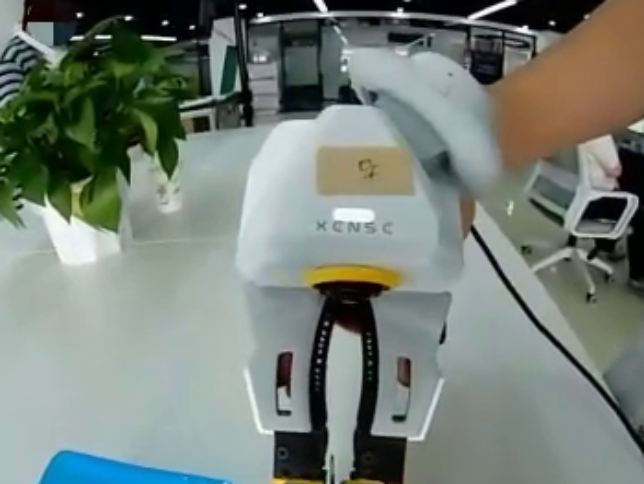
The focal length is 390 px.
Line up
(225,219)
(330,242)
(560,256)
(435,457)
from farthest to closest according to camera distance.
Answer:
(560,256)
(225,219)
(435,457)
(330,242)

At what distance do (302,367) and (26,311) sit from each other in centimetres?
45.9

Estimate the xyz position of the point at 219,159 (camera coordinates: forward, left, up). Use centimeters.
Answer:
(107.2, 28.9, 24.3)

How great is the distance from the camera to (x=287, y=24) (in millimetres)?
5412

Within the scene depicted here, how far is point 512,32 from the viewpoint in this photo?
4943 mm

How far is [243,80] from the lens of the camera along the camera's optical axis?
5.812 feet

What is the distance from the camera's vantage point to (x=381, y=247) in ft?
0.32

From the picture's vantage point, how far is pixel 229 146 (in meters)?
1.26

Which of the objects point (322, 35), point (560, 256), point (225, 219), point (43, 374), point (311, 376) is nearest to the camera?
point (311, 376)

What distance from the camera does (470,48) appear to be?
5210 mm

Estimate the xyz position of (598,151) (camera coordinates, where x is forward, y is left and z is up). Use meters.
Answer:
(1.438, -1.260, 0.476)

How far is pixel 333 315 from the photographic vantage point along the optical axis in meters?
0.16

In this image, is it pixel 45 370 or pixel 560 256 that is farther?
pixel 560 256

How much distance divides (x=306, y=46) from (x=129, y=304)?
605.3cm

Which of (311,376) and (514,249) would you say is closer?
(311,376)

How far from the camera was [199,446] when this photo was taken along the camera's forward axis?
0.768ft

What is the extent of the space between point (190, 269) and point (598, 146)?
1.79 metres

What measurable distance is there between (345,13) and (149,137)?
596.4 cm

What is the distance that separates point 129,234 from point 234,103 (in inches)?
54.05

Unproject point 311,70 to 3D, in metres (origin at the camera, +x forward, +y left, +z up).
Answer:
(5.736, 0.166, 2.720)

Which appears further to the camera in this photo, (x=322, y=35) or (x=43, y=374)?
(x=322, y=35)

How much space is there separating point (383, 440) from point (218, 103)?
1.81m

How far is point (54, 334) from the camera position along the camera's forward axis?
356mm
